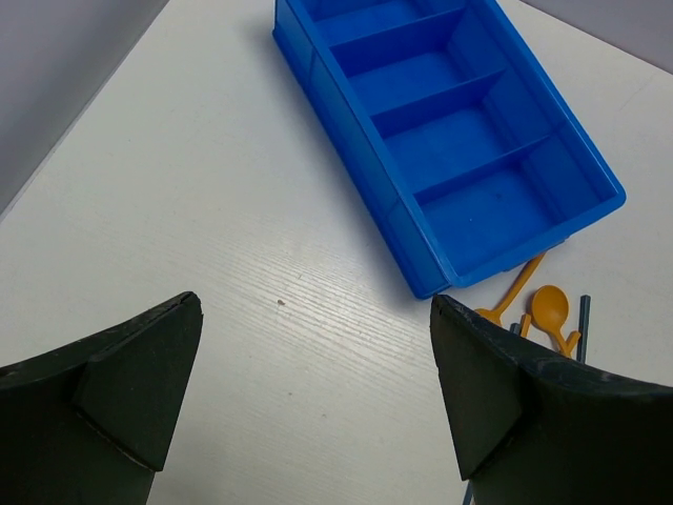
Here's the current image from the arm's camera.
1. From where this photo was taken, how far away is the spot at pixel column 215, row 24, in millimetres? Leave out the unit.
449
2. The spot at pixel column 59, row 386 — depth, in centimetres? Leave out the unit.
7.3
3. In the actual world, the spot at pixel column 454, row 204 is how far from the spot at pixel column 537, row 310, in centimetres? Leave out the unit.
13.3
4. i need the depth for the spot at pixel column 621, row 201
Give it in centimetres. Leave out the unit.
36.3
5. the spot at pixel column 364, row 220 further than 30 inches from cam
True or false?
False.
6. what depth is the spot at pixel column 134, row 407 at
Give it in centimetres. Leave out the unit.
10.0
